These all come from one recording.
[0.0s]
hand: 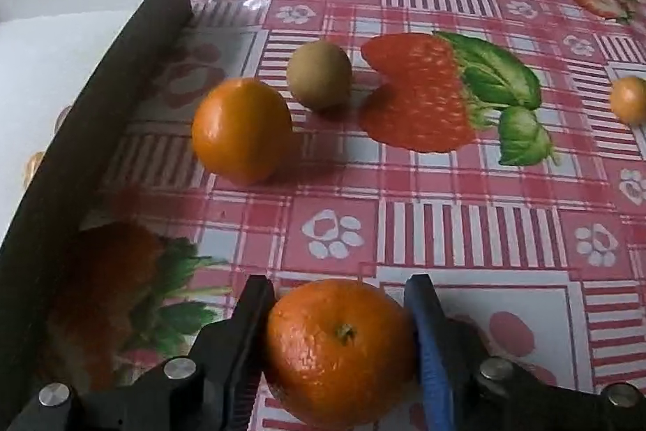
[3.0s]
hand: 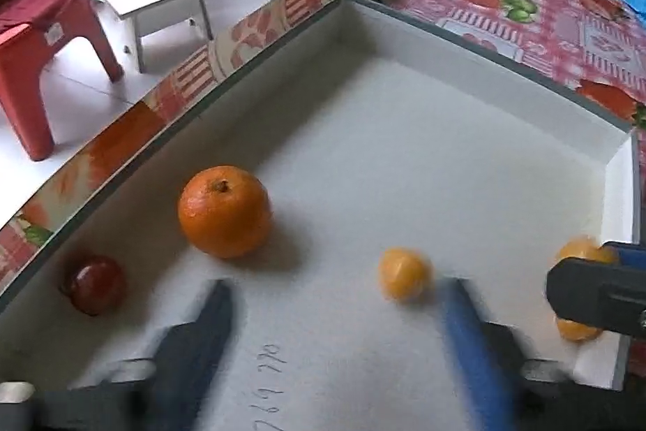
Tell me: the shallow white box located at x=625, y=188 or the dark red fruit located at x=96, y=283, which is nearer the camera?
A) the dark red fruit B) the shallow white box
A

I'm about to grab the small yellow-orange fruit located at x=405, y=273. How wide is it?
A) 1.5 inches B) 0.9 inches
B

